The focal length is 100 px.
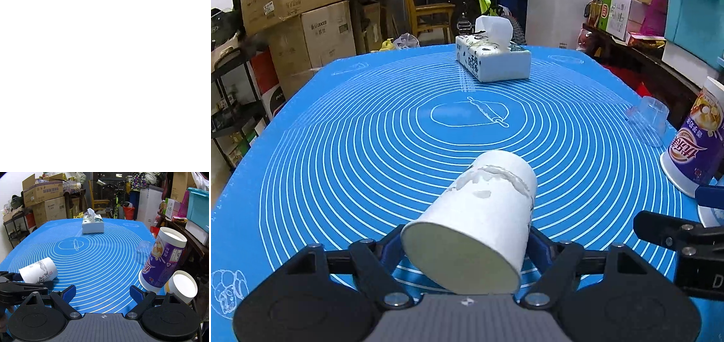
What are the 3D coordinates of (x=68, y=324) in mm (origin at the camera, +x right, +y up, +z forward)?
(-21, -35, 46)

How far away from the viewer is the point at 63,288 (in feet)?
0.663

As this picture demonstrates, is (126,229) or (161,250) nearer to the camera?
(161,250)

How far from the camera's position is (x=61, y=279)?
0.221m

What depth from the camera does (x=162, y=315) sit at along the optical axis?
0.160 ft

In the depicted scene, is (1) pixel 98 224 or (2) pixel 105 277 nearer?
(2) pixel 105 277

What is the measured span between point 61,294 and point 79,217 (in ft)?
5.586

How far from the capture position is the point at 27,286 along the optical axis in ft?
0.381

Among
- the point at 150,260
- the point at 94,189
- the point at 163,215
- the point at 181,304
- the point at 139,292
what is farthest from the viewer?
the point at 94,189

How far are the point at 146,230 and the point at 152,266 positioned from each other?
0.358 meters

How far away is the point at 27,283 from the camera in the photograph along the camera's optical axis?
0.119 meters

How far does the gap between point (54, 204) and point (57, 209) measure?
102mm

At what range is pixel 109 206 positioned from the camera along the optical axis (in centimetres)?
159.2

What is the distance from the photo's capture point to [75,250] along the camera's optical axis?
311 mm

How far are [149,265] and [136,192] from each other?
7.077ft

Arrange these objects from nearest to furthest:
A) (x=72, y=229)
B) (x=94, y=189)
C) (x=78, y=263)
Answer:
1. (x=78, y=263)
2. (x=72, y=229)
3. (x=94, y=189)

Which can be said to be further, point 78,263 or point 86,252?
point 86,252

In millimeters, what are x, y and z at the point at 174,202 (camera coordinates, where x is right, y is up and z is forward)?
(669, 579, 601)

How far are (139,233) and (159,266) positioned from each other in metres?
0.306

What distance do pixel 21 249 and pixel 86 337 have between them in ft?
1.576

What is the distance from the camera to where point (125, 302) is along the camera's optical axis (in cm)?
17.9

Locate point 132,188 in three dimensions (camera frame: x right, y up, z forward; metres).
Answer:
(0.590, 1.555, 1.506)

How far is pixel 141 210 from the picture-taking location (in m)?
1.455
